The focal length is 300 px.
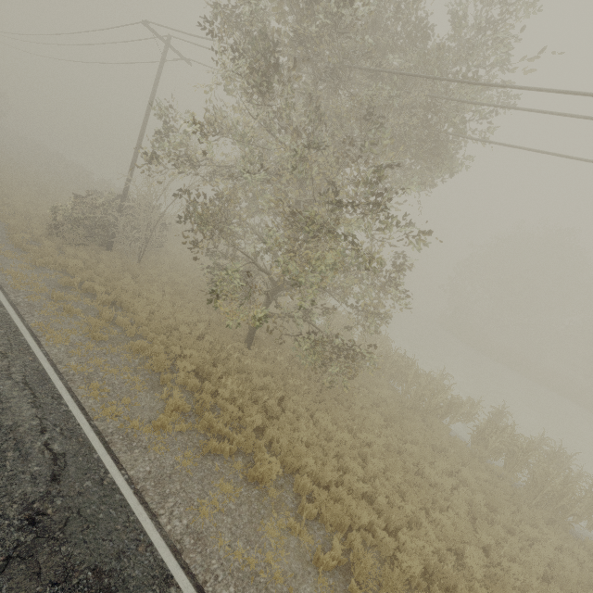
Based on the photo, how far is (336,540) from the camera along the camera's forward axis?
261 inches

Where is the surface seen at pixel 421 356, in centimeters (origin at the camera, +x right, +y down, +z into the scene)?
(1043, 500, 2481)

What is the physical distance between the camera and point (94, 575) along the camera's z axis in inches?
187

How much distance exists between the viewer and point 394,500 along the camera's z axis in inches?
344

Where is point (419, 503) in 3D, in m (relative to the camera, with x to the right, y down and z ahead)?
(3.60, 6.07, 8.69)

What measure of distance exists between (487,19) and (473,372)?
25.4 m

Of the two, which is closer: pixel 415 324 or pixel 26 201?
pixel 26 201

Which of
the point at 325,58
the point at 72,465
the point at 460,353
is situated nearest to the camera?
the point at 72,465

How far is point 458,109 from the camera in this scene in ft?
28.9

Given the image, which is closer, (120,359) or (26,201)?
(120,359)

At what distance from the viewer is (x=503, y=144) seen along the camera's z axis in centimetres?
839

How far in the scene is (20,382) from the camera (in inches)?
294

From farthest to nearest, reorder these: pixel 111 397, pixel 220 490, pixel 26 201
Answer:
pixel 26 201
pixel 111 397
pixel 220 490

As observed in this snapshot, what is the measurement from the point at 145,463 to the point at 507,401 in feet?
83.7

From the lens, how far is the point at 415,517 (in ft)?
27.7

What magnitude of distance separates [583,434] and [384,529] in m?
24.5

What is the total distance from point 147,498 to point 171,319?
27.3 ft

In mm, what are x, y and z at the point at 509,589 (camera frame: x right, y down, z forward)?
(4858, 6699, 6773)

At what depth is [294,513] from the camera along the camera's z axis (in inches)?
285

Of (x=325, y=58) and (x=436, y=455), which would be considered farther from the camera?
(x=436, y=455)

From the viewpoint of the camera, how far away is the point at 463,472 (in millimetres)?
10961
